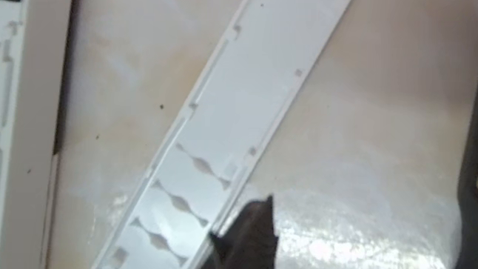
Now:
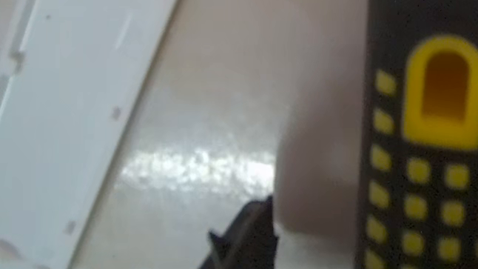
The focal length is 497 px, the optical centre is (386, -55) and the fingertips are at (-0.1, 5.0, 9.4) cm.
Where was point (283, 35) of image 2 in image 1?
[414, 29]
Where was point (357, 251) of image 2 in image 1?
[468, 157]
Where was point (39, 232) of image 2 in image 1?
[228, 153]
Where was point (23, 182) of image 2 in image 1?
[223, 116]
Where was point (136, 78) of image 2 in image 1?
[316, 50]
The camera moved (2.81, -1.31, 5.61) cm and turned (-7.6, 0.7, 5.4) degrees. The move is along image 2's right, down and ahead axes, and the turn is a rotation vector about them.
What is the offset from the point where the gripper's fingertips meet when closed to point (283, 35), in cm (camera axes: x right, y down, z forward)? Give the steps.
Match in image 1: (414, 29)
Lens distortion: small
Corrected for the turn = (414, 29) rotated by (7.6, -0.7, -5.4) degrees = (412, -40)
Parallax in x = 412 − 283 = 129 px
Pixels from centre = 412 − 386 = 26 px
Depth = (focal length × move right − pixels from centre × move ahead) ÷ parallax = (497 × 2.81 − 26 × 5.61) ÷ 129 = (1396.57 − 145.86) ÷ 129 = 1250.71 ÷ 129 = 9.7 cm
Right of the camera ≈ -2.0 cm
Down from the camera ≈ 1.6 cm
From the fingertips = (right, down, depth) − fingertips = (-2.0, 1.6, 9.7) − (-0.1, 5.0, 9.4) = (-1.9, -3.4, 0.3) cm
Between the fingers? no
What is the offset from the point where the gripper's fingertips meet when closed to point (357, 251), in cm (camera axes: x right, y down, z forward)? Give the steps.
Match in image 1: (468, 157)
Lens distortion: small
Corrected for the turn = (468, 157) rotated by (7.6, -0.7, -5.4) degrees = (474, 75)
Parallax in y = 75 − 251 = -176 px
Pixels from centre = 75 − (-55) = 130 px
Depth = (focal length × move down − pixels from centre × move ahead) ÷ parallax = (497 × (-1.31) − 130 × 5.61) ÷ (-176) = (-651.07 − 729.3) ÷ (-176) = -1380.37 ÷ (-176) = 7.8 cm
Right of the camera ≈ -0.5 cm
Down from the camera ≈ 4.5 cm
From the fingertips = (right, down, depth) − fingertips = (-0.5, 4.5, 7.8) − (-0.1, 5.0, 9.4) = (-0.4, -0.5, -1.6) cm
Between the fingers? maybe
